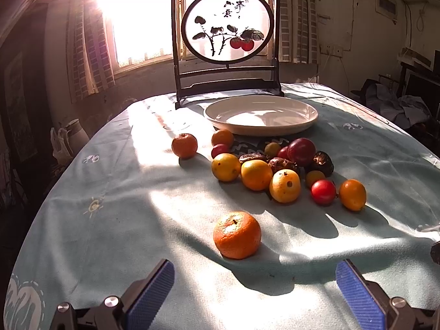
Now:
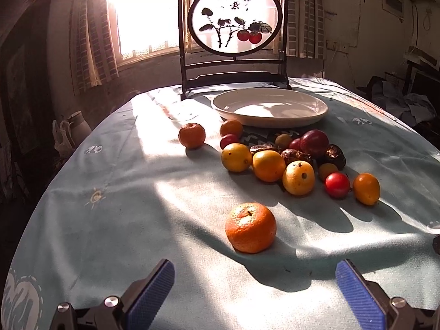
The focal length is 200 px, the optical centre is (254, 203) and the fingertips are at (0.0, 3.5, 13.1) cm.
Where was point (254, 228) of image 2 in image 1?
[239, 236]
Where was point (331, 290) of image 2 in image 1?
[313, 293]
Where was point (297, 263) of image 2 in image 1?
[281, 269]
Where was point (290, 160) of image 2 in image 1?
[277, 168]
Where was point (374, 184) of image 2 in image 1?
[359, 190]
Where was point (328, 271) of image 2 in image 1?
[311, 276]
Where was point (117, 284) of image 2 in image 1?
[115, 288]
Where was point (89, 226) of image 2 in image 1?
[88, 234]
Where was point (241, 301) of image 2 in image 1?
[227, 303]
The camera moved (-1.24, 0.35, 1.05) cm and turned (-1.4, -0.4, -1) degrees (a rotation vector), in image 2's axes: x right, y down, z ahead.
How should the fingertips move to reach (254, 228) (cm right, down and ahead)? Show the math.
Same point in image 1: (239, 236)
Lens distortion: small
With the camera's turn undone = (239, 236) rotated by (1.4, 0.4, 1) degrees = (240, 231)
Disparity in x = 240 - 254 = -14 px
Pixels from centre = 240 - 254 = -14 px
Depth = (focal length · move right - pixels from centre · move ahead) / disparity = (200 · (-1.24) - (-14) · 1.05) / (-14) = (-248 - (-14.7)) / (-14) = -233.3 / (-14) = 16.7 cm
Right of the camera = (x - centre x) · depth / focal length = (254 - 254) · 16.7 / 200 = 0.0 cm
Down from the camera = (y - centre y) · depth / focal length = (228 - 203) · 16.7 / 200 = 2.1 cm
From the fingertips = (right, down, depth) - fingertips = (0.0, 2.1, 16.7) - (0.0, 3.5, 13.1) = (0.0, -1.4, 3.6) cm
Between the fingers? no
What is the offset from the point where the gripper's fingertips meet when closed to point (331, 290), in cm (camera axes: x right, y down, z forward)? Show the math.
Same point in image 1: (313, 293)
Lens distortion: too large to triangulate
Estimated depth ≈ 13.8 cm
Right of the camera ≈ 6.1 cm
Down from the camera ≈ 6.8 cm
From the fingertips = (right, down, depth) - fingertips = (6.1, 6.8, 13.8) - (0.0, 3.5, 13.1) = (6.1, 3.3, 0.7) cm
Between the fingers? no
